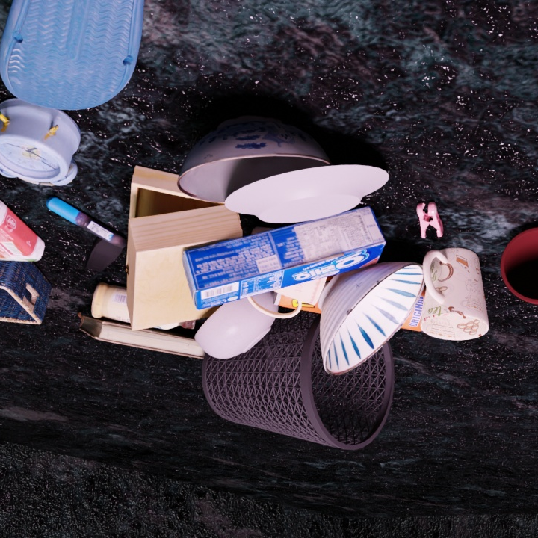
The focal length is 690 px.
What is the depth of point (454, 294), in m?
0.804
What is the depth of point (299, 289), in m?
0.821
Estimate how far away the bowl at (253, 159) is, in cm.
66.6
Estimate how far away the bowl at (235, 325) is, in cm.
98.8
